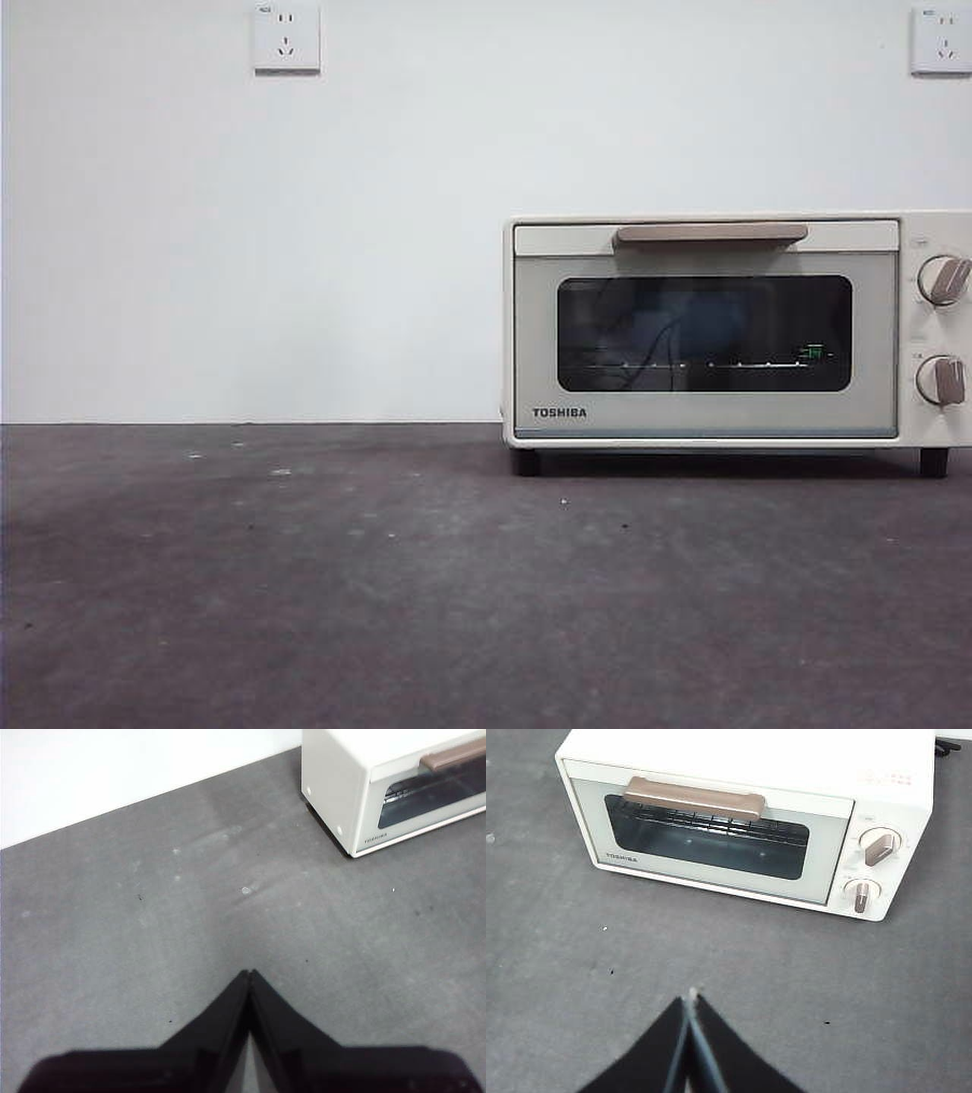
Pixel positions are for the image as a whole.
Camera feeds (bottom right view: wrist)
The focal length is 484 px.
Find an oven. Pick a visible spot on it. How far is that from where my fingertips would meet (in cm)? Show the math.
Where the fingertips would meet: pixel (692, 1007), depth: about 13.4 cm
Oven: pixel (760, 796), depth: about 45.3 cm
Forward = object depth - fingertip depth = 45.3 - 13.4 = 31.9 cm
Right of the fingertips: about 6.3 cm
Down from the fingertips: about -13.6 cm
Distance = sqrt(forward^2 + right^2 + down^2) = sqrt(31.9^2 + 6.3^2 + (-13.6)^2) = 35.2 cm
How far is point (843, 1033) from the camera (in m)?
0.516
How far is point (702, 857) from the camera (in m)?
0.562
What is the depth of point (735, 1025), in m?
0.525
